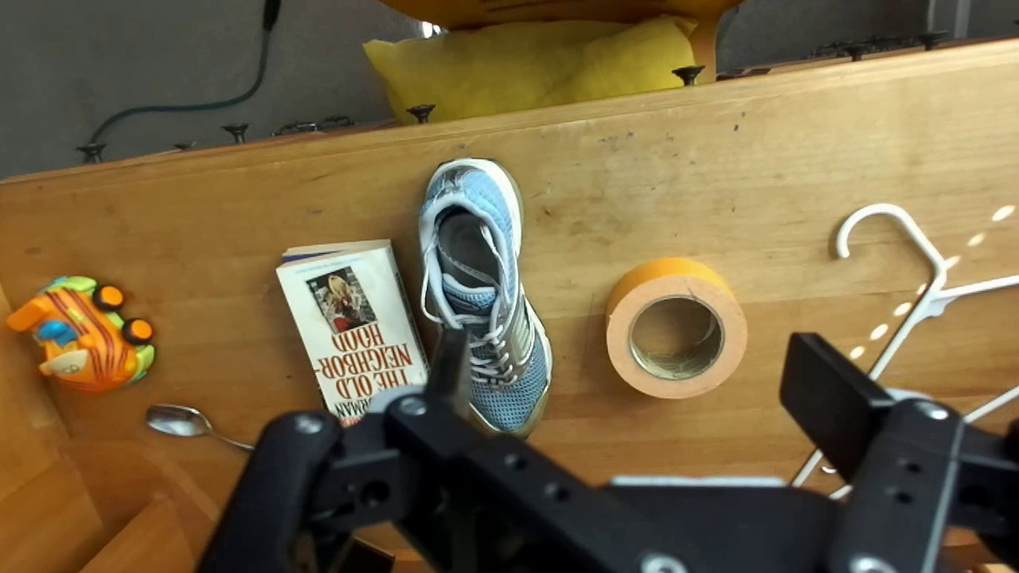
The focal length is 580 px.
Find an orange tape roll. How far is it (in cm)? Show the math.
Position in the image: (681, 375)
Endpoints: (607, 328), (747, 328)
Apparent size = 747 − 607 = 140 px
Real size ≈ 11.6 cm
Distance from the camera = focal length × real size / apparent size = 580 × 11.6 / 140 = 48.1 cm
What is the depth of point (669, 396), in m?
0.520
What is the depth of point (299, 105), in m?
1.252
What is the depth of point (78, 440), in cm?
67.0
